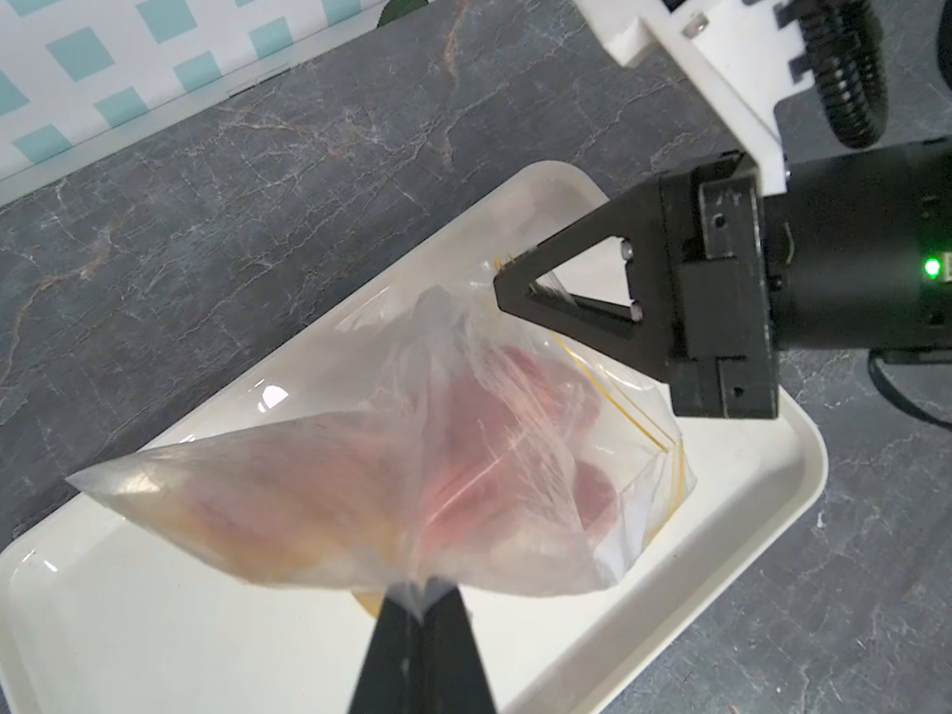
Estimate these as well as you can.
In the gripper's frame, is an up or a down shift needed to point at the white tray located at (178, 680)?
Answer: down
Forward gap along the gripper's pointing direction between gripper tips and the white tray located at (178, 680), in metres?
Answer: 0.104 m
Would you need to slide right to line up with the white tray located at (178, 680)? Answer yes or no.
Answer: no
